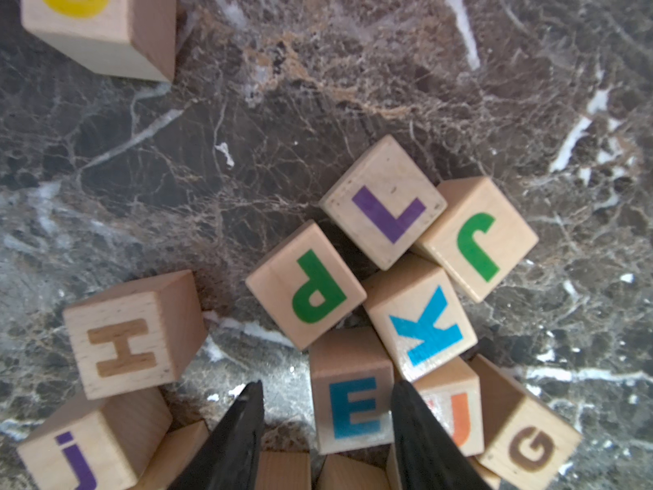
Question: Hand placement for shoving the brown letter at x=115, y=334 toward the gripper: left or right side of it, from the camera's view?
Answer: left

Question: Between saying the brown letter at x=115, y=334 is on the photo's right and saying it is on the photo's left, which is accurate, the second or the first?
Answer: the second

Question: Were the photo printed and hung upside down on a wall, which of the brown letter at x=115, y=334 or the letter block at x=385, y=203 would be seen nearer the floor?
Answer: the letter block

